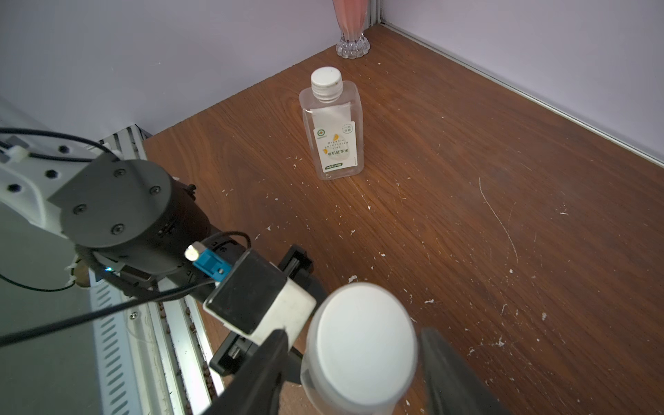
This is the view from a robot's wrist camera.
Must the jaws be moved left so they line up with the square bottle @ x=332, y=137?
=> Yes
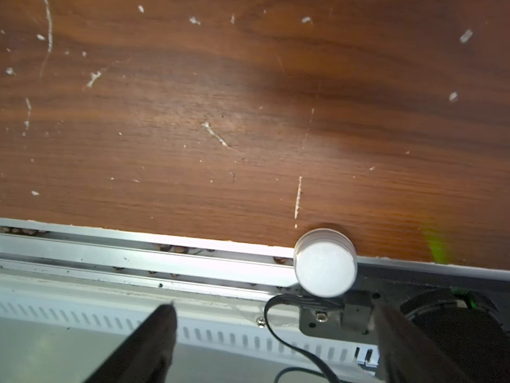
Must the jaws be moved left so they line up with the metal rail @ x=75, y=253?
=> Yes
